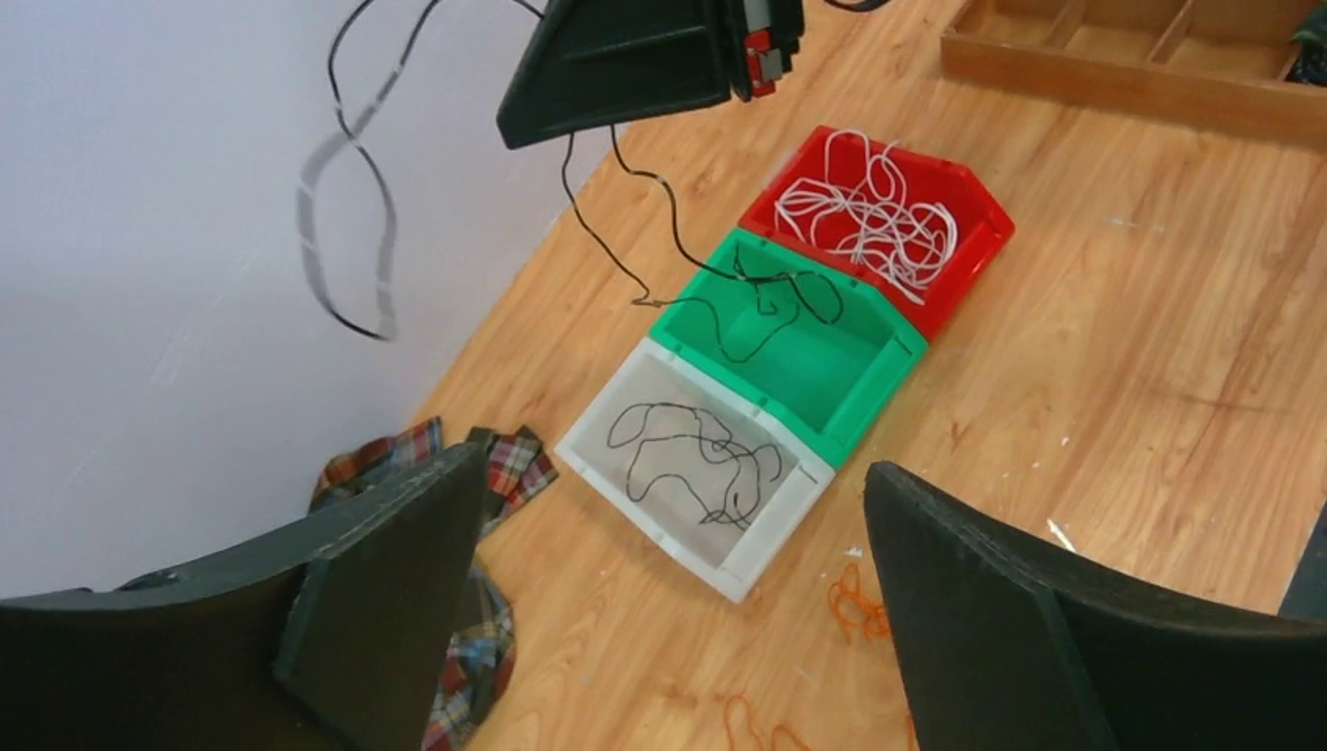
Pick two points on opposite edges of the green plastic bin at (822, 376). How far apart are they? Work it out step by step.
Physical size ≈ 18.4 cm
Opposite edges: (701, 269), (887, 401)
Size in pixels = √((887 - 701)² + (401 - 269)²) = 228 px
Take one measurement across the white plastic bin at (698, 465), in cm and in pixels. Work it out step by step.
Physical size ≈ 18.5 cm
Opposite edges: (602, 391), (787, 538)
Size in pixels = √((787 - 602)² + (538 - 391)²) = 236 px
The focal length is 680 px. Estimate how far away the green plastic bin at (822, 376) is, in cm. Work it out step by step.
Depth = focal length × physical size / size in pixels = 680 × 18.4 / 228 = 54.9 cm
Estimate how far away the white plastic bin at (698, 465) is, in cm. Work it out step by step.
Depth = focal length × physical size / size in pixels = 680 × 18.5 / 236 = 53.3 cm
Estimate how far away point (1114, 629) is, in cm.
6.4
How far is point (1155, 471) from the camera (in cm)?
44.2
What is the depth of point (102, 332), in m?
0.494
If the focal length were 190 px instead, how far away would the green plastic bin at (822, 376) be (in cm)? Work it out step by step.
Depth = focal length × physical size / size in pixels = 190 × 18.4 / 228 = 15.3 cm
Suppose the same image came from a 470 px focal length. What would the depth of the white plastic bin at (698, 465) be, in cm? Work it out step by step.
Depth = focal length × physical size / size in pixels = 470 × 18.5 / 236 = 36.8 cm
